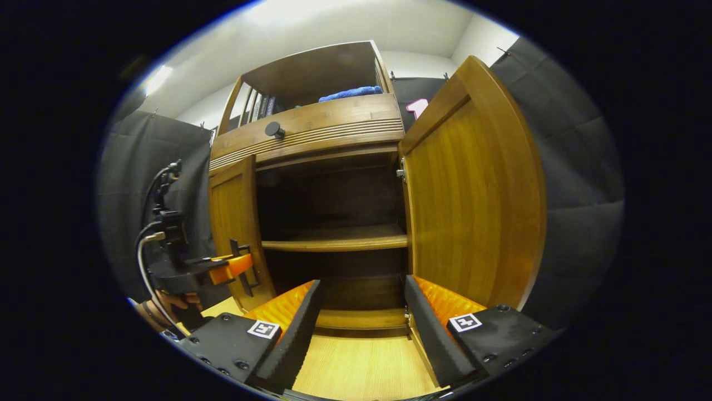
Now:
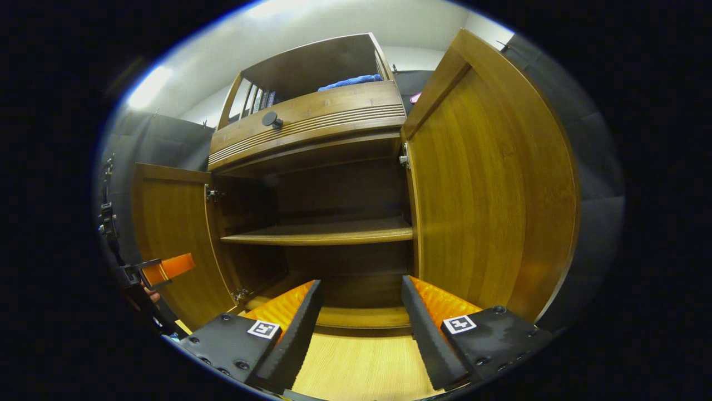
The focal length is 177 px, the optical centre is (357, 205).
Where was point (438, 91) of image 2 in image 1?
[438, 115]
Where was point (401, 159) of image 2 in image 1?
[398, 172]
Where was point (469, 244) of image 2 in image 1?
[457, 252]
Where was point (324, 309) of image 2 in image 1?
[323, 311]
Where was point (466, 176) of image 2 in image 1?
[456, 195]
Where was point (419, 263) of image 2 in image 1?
[413, 268]
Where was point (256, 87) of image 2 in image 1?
[255, 91]
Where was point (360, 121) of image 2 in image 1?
[360, 134]
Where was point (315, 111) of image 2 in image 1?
[317, 122]
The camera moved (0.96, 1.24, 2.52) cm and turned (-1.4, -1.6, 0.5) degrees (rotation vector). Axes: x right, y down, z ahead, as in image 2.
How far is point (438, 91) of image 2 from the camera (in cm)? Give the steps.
Match in image 1: (438, 115)
Lens distortion: too large to triangulate
Estimated depth ≈ 12.7 cm
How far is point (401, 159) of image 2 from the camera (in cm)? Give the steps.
Match in image 1: (398, 172)
Lens distortion: too large to triangulate
Estimated depth ≈ 32.3 cm
